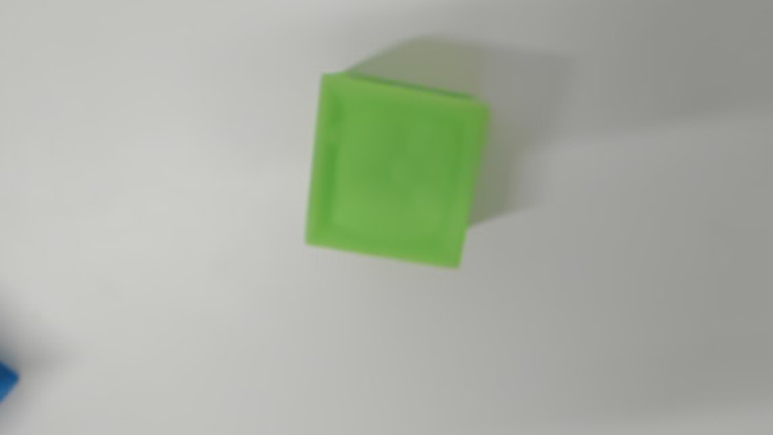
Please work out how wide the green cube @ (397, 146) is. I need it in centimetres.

5.2 cm

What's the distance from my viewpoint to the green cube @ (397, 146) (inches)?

8.5 in

